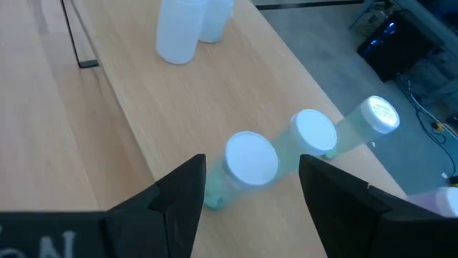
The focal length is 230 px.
Comparing closeness to the camera, which of these claims is accurate: the white bottle @ 182,13 is nearer or the white cap @ 250,155 is nearer?
The white cap is nearer

A caption banner slides in from one edge of the photo. From which edge, top or bottom, must it come to cover the white bottle @ 182,13 before the white cap @ 250,155?
Top

After turning the picture upside down, would the white bottle @ 182,13 end up nearer the bottom edge than the white cap @ 250,155?
Yes

